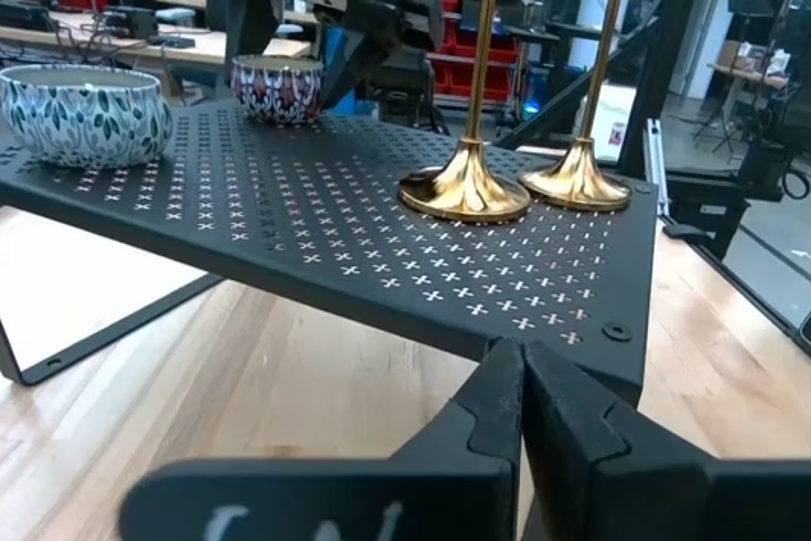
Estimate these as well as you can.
Say whether the blue-and-white leaf-patterned bowl candle is less than 0.31 m from the pincer tips.
[A] No
[B] Yes
B
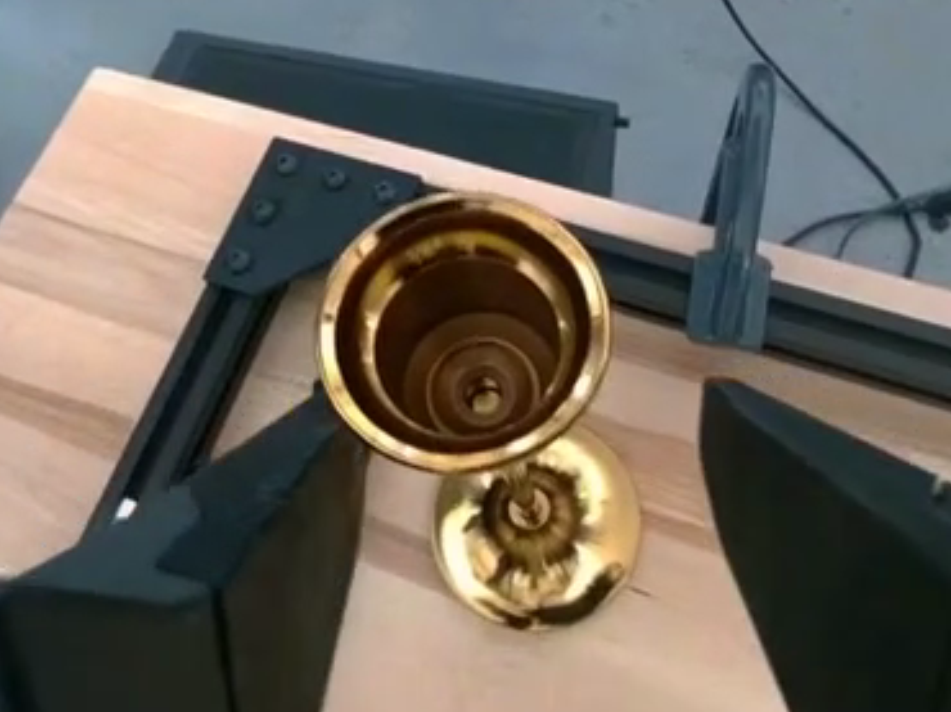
Say whether the black corner bracket at (309, 206) is less than 0.4 m from the pincer tips.
[A] Yes
[B] No
A
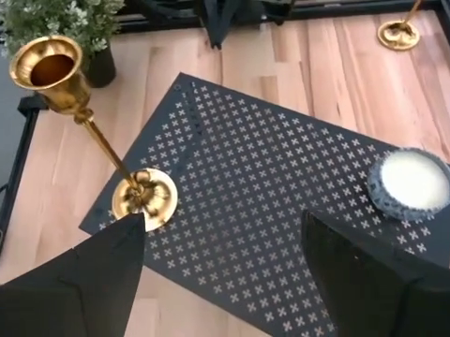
Say whether the patterned bowl at (411, 183) is less than 0.3 m from the pincer tips.
[A] Yes
[B] No
A
